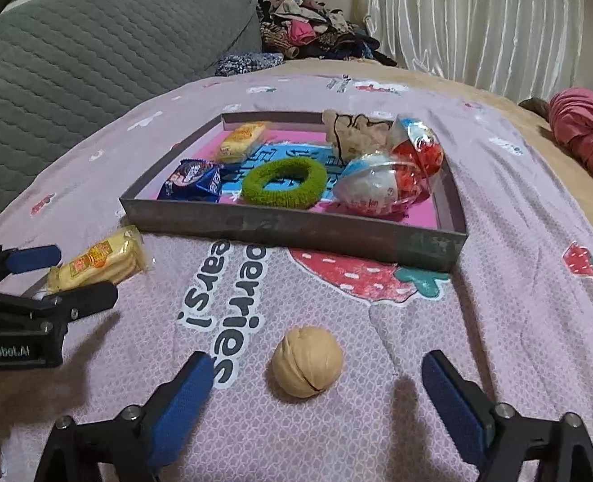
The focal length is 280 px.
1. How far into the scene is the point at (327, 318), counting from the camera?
Roughly 15.3 centimetres from the viewpoint.
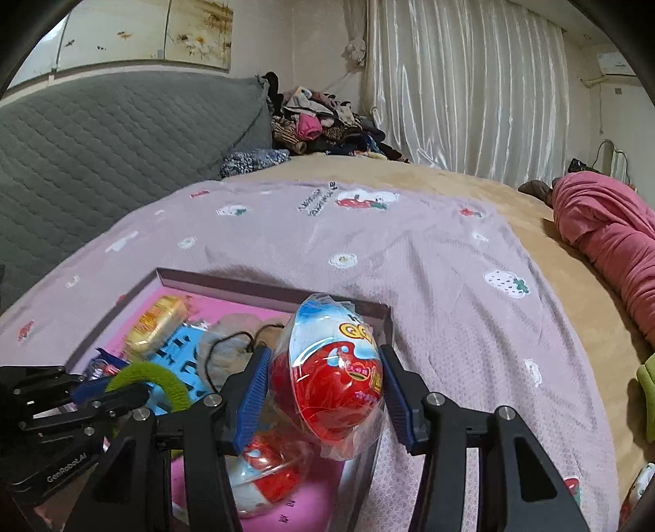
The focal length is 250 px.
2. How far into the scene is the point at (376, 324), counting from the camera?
Roughly 23.0 centimetres from the viewpoint.
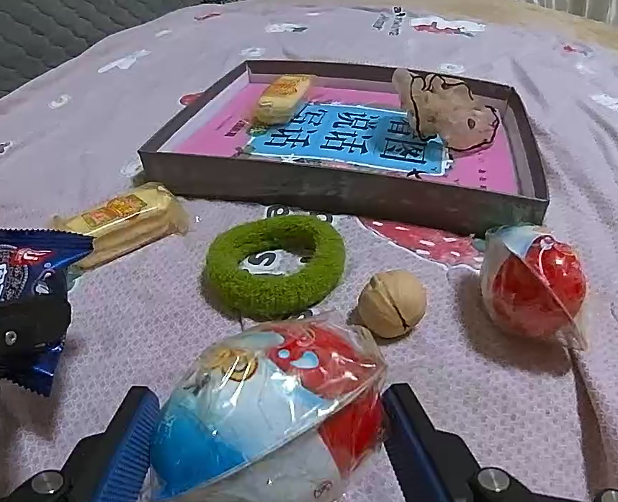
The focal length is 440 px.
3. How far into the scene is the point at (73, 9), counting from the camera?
Roughly 73.9 centimetres from the viewpoint.
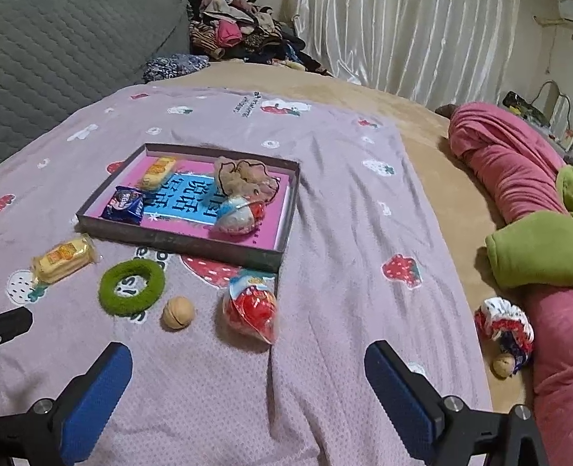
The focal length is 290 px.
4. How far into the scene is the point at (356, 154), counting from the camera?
Roughly 62.1 centimetres from the viewpoint.
